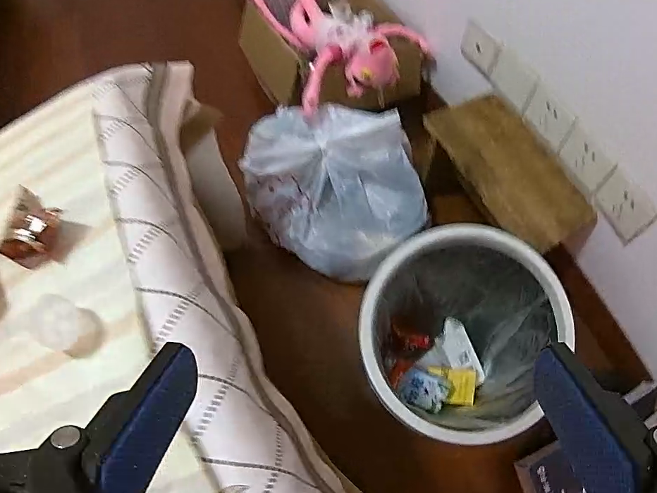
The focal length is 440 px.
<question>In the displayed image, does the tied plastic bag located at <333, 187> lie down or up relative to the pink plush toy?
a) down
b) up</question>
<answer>a</answer>
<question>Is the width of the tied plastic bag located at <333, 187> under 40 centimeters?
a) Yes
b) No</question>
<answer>a</answer>
